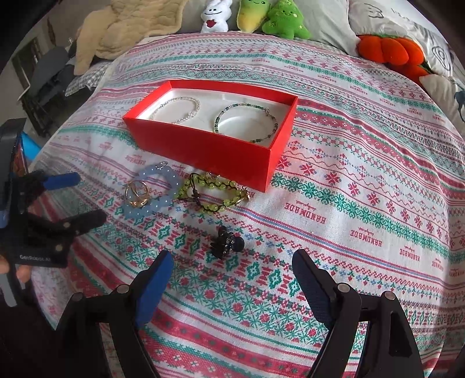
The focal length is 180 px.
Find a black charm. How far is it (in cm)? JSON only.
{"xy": [226, 243], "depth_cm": 13.4}
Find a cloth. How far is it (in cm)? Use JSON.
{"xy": [367, 190], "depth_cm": 16.0}
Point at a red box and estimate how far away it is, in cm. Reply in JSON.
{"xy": [247, 163], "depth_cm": 14.2}
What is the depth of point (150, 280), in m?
0.08
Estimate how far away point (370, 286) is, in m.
0.12
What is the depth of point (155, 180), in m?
0.19
